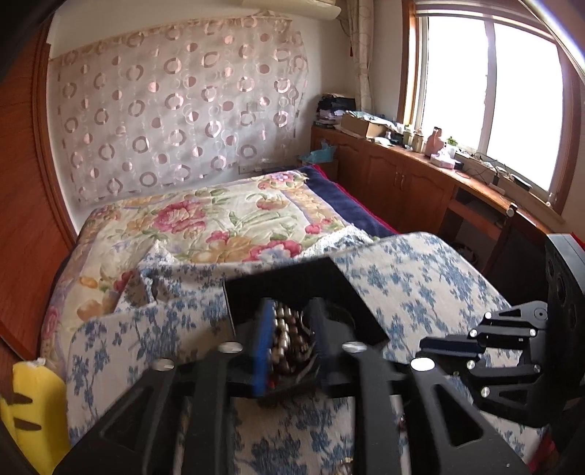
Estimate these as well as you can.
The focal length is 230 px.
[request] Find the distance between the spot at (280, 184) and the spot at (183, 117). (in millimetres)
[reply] about 1093 millimetres
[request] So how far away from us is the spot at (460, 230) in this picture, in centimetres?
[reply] about 135.4 centimetres
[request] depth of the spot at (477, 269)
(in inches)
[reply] about 47.5 inches
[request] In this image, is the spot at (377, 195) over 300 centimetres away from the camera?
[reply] no
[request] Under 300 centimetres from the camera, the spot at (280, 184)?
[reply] yes
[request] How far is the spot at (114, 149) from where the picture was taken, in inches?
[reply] about 50.5 inches
